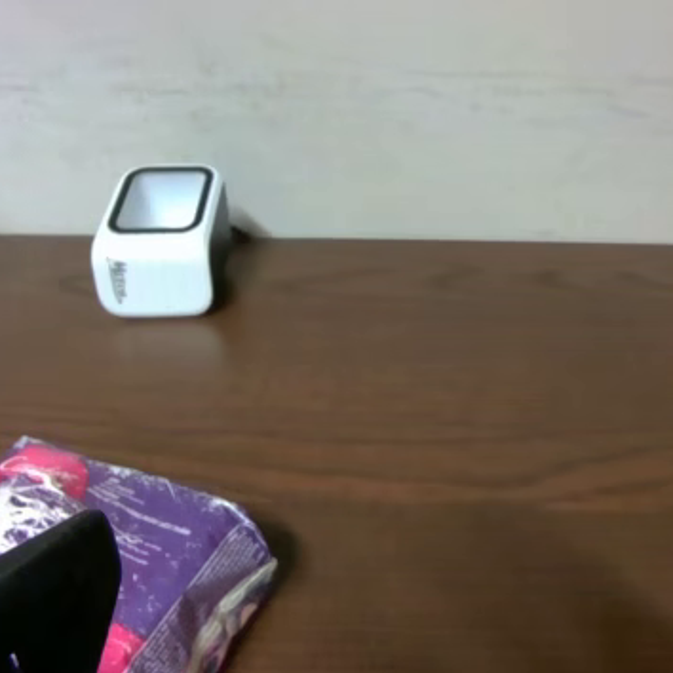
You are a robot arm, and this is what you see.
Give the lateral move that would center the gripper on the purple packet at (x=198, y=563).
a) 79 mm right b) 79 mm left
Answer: b) 79 mm left
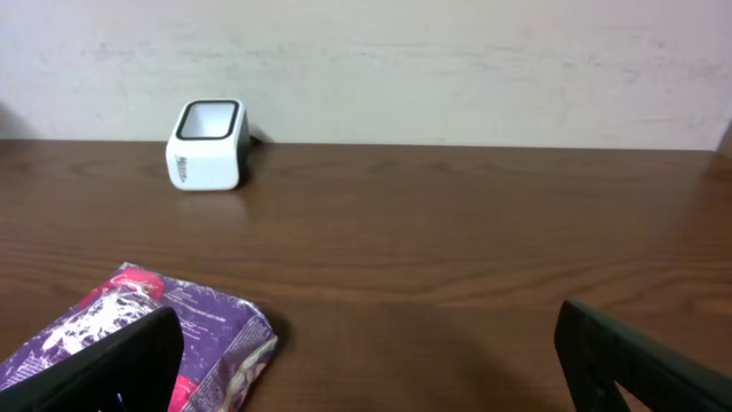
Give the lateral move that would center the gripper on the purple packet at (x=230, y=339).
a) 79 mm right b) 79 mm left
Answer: b) 79 mm left
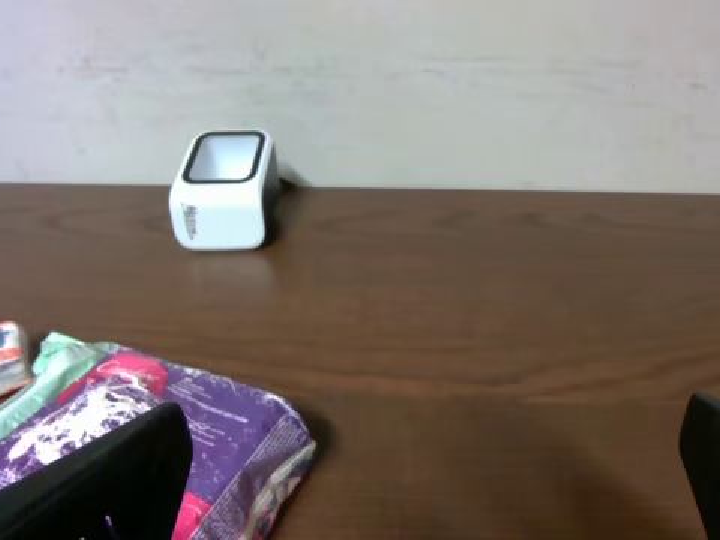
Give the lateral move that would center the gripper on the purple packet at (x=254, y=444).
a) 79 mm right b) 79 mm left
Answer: b) 79 mm left
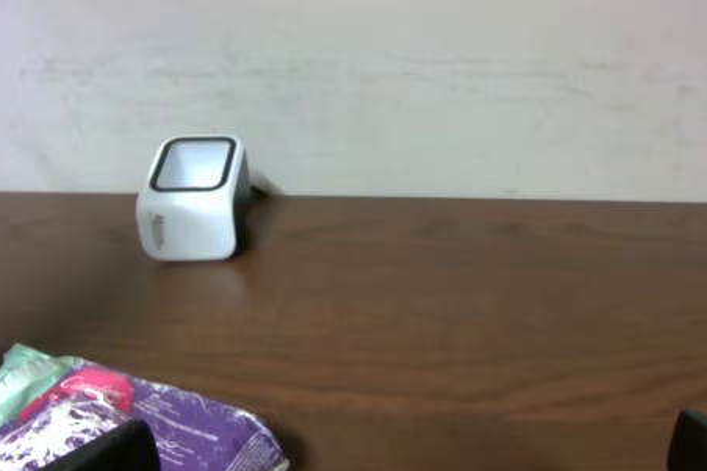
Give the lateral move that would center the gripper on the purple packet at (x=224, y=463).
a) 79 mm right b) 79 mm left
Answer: b) 79 mm left
